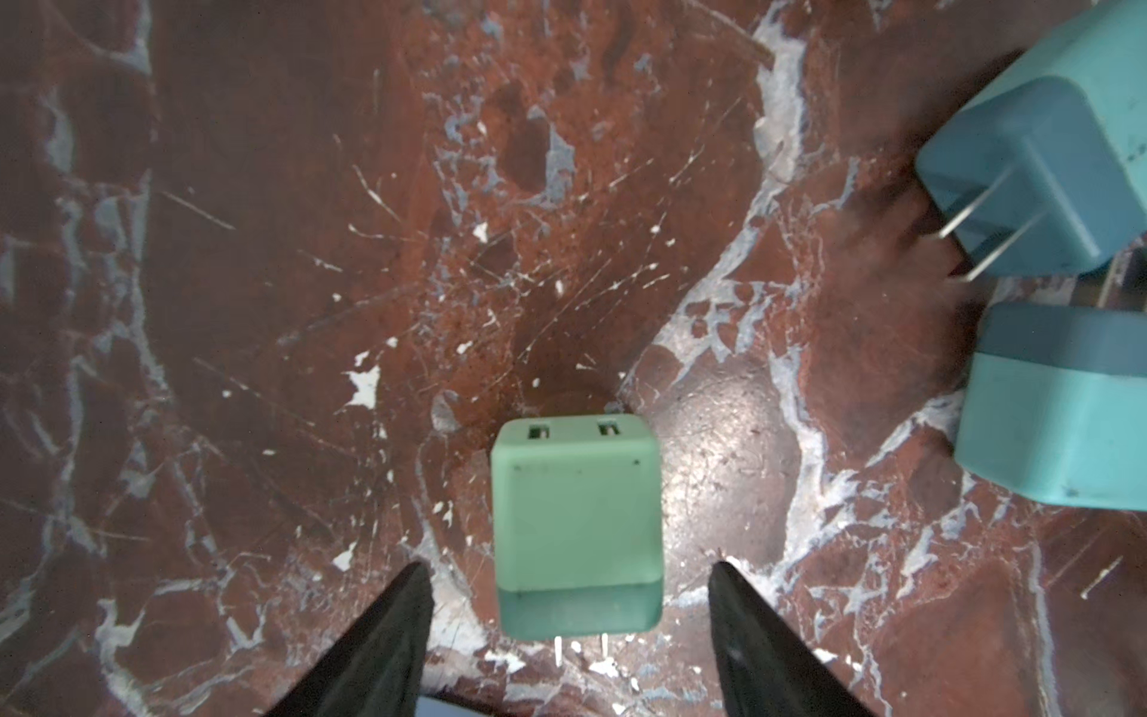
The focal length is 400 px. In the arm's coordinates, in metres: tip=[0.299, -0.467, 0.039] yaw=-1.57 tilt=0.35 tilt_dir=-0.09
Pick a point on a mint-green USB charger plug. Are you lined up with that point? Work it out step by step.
Mint-green USB charger plug: at (577, 515)
Where the gripper would land: (567, 579)
Offset right in the image: about 0.003 m
Offset up in the image: about 0.015 m
Image right, in the arm's axes = (cos(yaw), sin(yaw)) = (cos(-1.57), sin(-1.57)) = (0.001, -1.000)
Image up, in the arm's axes = (-sin(yaw), cos(yaw)) = (1.000, 0.001)
Move = offset right * image right + offset up * image up = 0.003 * (0.001, -1.000) + 0.015 * (1.000, 0.001) = (0.015, -0.003) m
Goal = tip + move = (0.299, -0.467) + (0.015, -0.003) = (0.314, -0.470) m
Distance to move = sqrt(0.015^2 + (-0.003)^2) = 0.015 m
Lined up (within 0.02 m)? 0.015 < 0.02, so yes
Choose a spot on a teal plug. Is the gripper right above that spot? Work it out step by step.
Teal plug: at (1049, 168)
Where the gripper would land: (567, 579)
Offset right in the image: about 0.103 m
Offset up in the image: about 0.089 m
Image right, in the arm's axes = (cos(yaw), sin(yaw)) = (cos(-1.57), sin(-1.57)) = (0.001, -1.000)
Image up, in the arm's axes = (-sin(yaw), cos(yaw)) = (1.000, 0.001)
Move = offset right * image right + offset up * image up = 0.103 * (0.001, -1.000) + 0.089 * (1.000, 0.001) = (0.089, -0.103) m
Goal = tip + move = (0.299, -0.467) + (0.089, -0.103) = (0.388, -0.570) m
Distance to move = sqrt(0.089^2 + (-0.103)^2) = 0.136 m
Lined up (within 0.02 m)? 0.136 >= 0.02, so no
